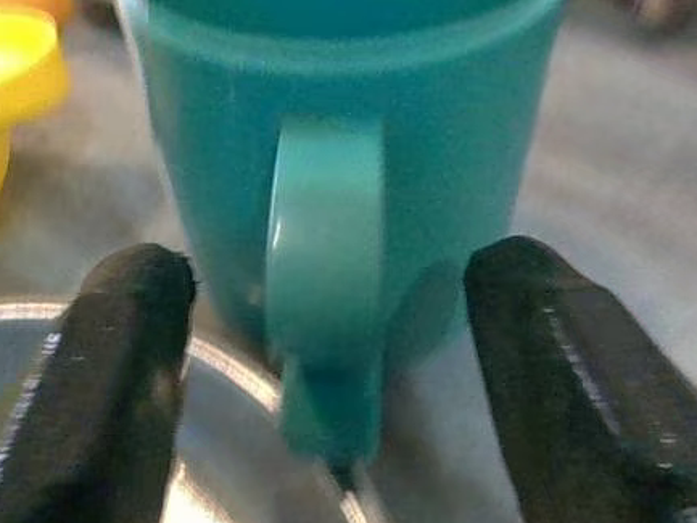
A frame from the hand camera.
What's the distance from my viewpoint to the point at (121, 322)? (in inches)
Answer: Somewhere near 2.9 in.
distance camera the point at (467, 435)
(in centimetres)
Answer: Around 14.7 cm.
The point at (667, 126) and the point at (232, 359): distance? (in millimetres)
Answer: Roughly 183 mm in a straight line.
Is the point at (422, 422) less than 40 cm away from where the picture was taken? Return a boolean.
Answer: true
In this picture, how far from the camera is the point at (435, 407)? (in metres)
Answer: 0.152 m, roughly.
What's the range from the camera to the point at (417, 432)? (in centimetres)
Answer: I'd say 14.7 cm.
